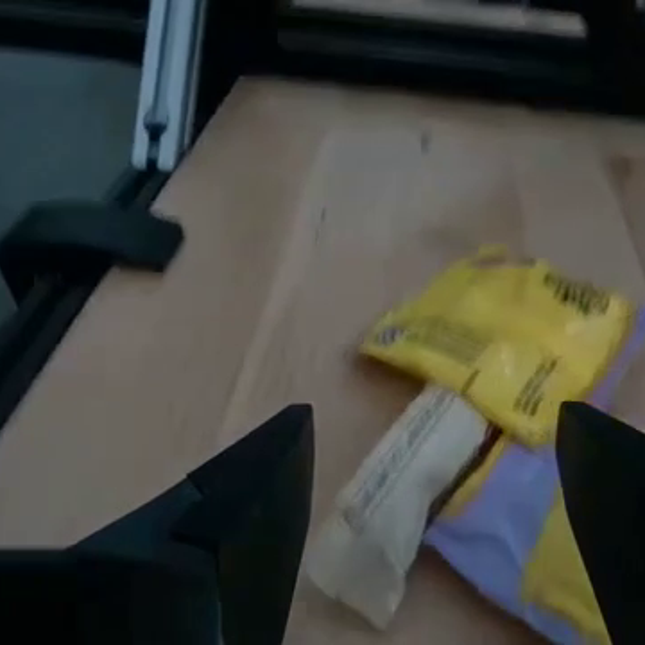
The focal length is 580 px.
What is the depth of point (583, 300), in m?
0.20
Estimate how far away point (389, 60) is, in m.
0.33
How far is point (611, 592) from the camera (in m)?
0.08
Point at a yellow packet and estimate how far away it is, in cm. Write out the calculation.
Pixel: (509, 332)
Opposite edges: (429, 289), (594, 382)
Span in pixels = √((594 − 429)² + (382 − 289)²) = 189 px
Physical span ≈ 6.0 cm
Depth = focal length × physical span / span in pixels = 580 × 6.0 / 189 = 18.4 cm
